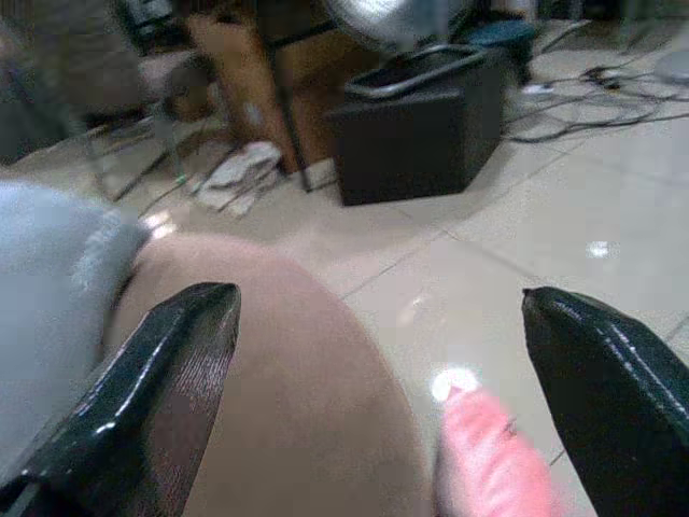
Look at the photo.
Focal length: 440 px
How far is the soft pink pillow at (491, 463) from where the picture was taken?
14.6 in
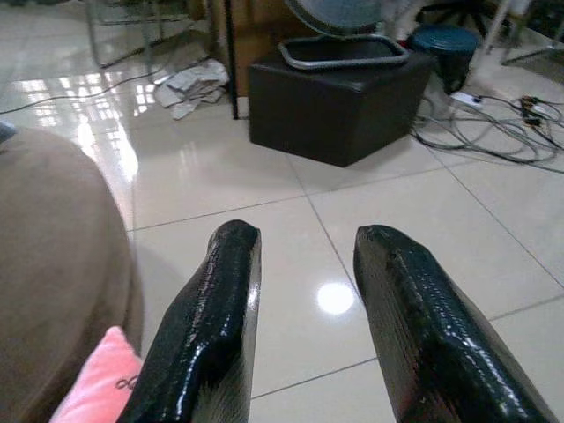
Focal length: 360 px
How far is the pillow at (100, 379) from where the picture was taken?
17.4 in
